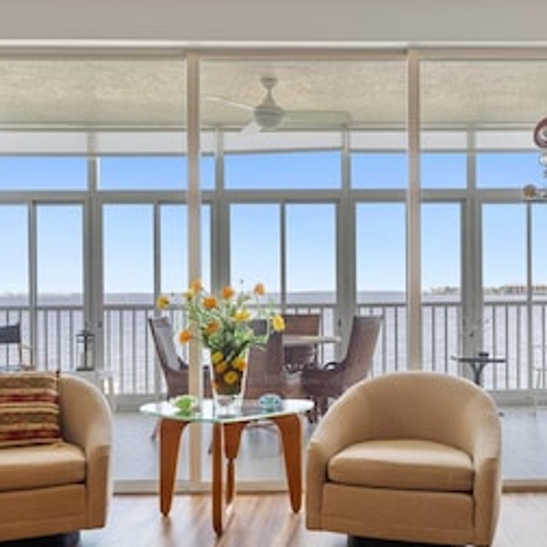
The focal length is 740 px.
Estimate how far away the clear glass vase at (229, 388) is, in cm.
363.9
